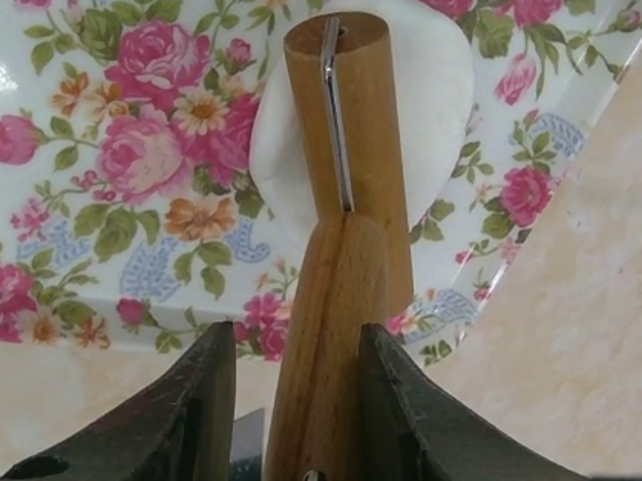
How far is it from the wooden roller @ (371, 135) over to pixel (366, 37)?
Approx. 1.0 inches.
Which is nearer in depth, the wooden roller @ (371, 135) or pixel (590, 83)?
The wooden roller @ (371, 135).
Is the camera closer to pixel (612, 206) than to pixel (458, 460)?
No.
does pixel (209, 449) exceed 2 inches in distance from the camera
Yes.
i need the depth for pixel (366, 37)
Approx. 6.6 inches.
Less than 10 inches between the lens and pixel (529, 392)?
No.
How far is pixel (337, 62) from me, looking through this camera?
Approx. 6.3 inches.
